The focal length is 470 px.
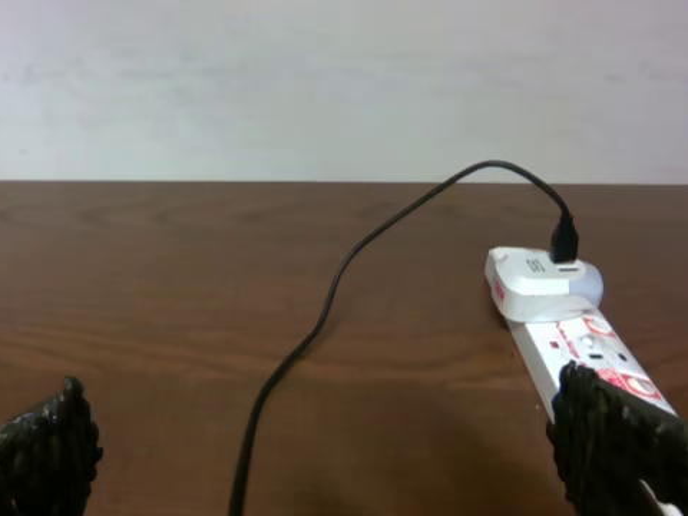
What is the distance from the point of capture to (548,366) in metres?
0.304

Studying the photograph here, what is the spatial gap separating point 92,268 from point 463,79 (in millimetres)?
461

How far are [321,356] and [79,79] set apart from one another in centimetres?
48.1

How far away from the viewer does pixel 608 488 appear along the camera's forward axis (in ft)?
0.253

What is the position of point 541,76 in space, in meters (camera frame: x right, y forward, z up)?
(0.228, 0.554, 0.211)

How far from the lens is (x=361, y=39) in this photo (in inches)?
20.97

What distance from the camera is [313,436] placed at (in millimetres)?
283

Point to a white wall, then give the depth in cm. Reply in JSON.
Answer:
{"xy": [287, 86], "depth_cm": 56.0}

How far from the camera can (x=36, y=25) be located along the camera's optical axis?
1.718 ft

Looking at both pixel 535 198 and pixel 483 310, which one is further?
pixel 535 198

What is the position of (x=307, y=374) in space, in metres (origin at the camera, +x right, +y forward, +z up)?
(-0.026, 0.326, -0.082)

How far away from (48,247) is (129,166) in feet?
0.600

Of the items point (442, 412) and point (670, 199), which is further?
point (670, 199)

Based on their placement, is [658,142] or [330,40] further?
[658,142]

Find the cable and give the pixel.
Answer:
(331, 293)

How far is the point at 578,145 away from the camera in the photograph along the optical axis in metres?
0.596

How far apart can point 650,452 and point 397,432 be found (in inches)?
9.11

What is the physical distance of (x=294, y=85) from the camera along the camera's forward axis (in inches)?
21.99

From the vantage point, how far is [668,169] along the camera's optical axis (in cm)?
61.2
